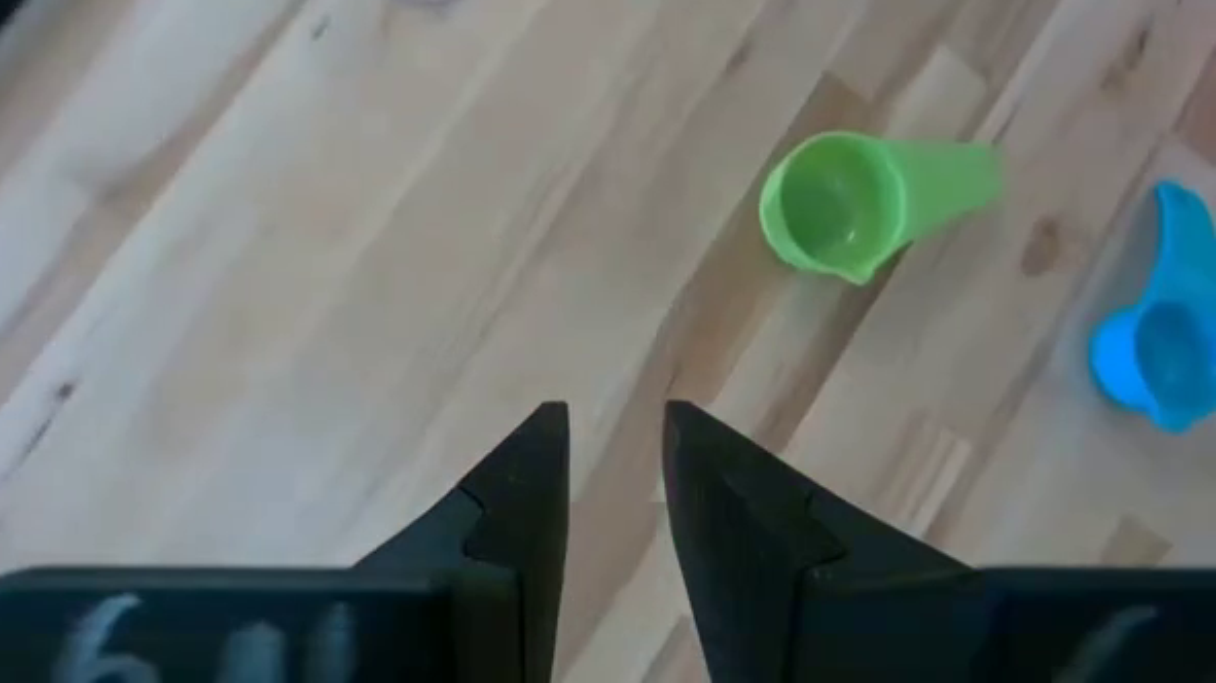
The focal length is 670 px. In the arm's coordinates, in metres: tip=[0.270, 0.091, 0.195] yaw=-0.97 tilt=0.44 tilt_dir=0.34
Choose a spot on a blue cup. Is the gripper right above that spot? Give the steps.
Blue cup: at (1155, 342)
Where the gripper would land: (534, 392)
Error right in the picture ≈ 0.318 m
Error up in the picture ≈ 0.022 m
Picture right, in the arm's axes = (cos(yaw), sin(yaw)) = (cos(-0.97), sin(-0.97)) = (0.565, -0.825)
Picture up, in the arm's axes = (-sin(yaw), cos(yaw)) = (0.825, 0.565)
Move = error right × picture right + error up × picture up = 0.318 × (0.565, -0.825) + 0.022 × (0.825, 0.565) = (0.198, -0.250) m
New position = tip + move = (0.270, 0.091) + (0.198, -0.250) = (0.468, -0.159) m
Distance to move = √(0.198² + (-0.250)²) = 0.319 m
Lined up (within 0.02 m)? 0.319 ≥ 0.02, so no
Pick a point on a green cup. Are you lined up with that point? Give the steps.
Green cup: at (861, 192)
Where the gripper would land: (534, 392)
Error right in the picture ≈ 0.157 m
Error up in the picture ≈ 0.095 m
Picture right, in the arm's axes = (cos(yaw), sin(yaw)) = (cos(-0.97), sin(-0.97)) = (0.565, -0.825)
Picture up, in the arm's axes = (-sin(yaw), cos(yaw)) = (0.825, 0.565)
Move = error right × picture right + error up × picture up = 0.157 × (0.565, -0.825) + 0.095 × (0.825, 0.565) = (0.167, -0.076) m
New position = tip + move = (0.270, 0.091) + (0.167, -0.076) = (0.437, 0.015) m
Distance to move = √(0.167² + (-0.076)²) = 0.183 m
Lined up (within 0.02 m)? 0.183 ≥ 0.02, so no
